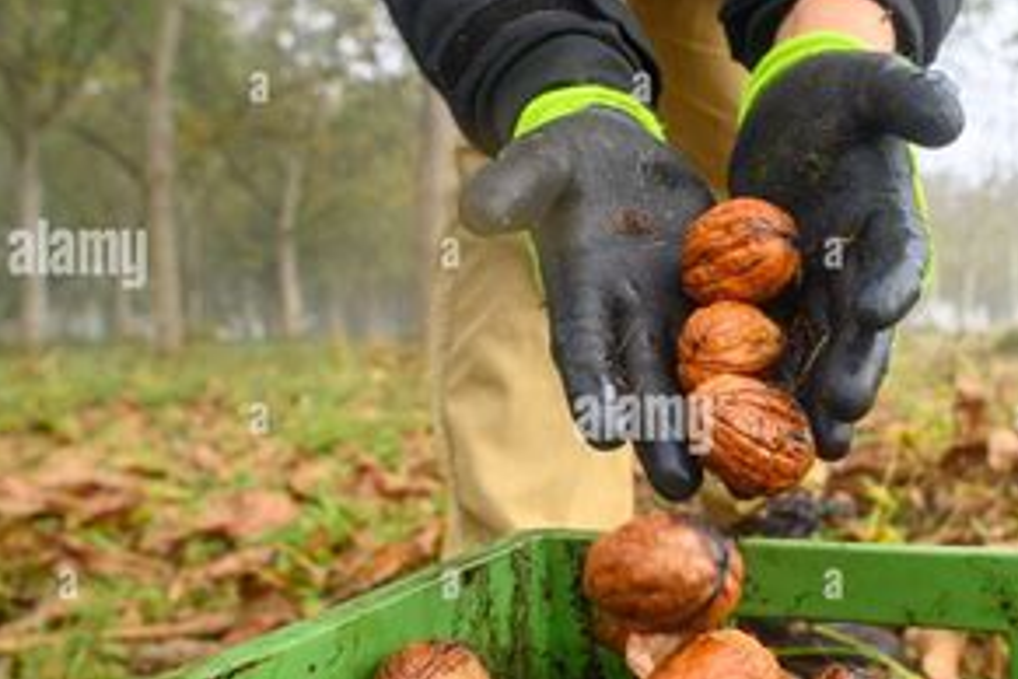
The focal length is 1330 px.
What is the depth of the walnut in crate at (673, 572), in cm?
35.8
